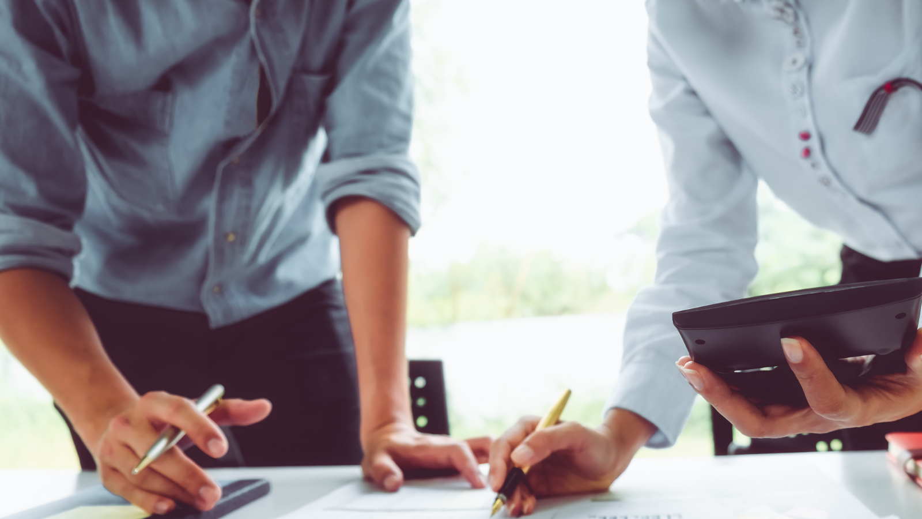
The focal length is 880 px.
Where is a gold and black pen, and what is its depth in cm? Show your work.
Pixel: (523, 471)
Edge pixels: (491, 516), (568, 390)
Size in the image = sqrt((568 - 491)^2 + (516 - 390)^2) = 148 px
True size: about 12.3 cm
Distance = focal length * true size / size in the image = 880 * 12.3 / 148 = 73.1 cm
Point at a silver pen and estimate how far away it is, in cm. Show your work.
Pixel: (176, 433)
Edge pixels: (132, 474), (223, 386)
Size in the image = sqrt((223 - 132)^2 + (474 - 386)^2) = 127 px
True size: about 10.9 cm
Distance = focal length * true size / size in the image = 880 * 10.9 / 127 = 75.5 cm
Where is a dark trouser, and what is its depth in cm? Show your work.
Pixel: (247, 369)
Edge pixels: (98, 331), (358, 403)
Size in the image = sqrt((358 - 98)^2 + (403 - 331)^2) = 270 px
True size: about 32.6 cm
Distance = focal length * true size / size in the image = 880 * 32.6 / 270 = 106.3 cm
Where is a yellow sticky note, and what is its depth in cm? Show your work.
Pixel: (102, 512)
Edge pixels: (47, 517), (148, 514)
Size in the image = sqrt((148 - 47)^2 + (517 - 514)^2) = 101 px
True size: about 8.6 cm
Distance = focal length * true size / size in the image = 880 * 8.6 / 101 = 74.9 cm
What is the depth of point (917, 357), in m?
0.599
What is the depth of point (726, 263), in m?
0.937
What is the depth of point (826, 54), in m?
0.880
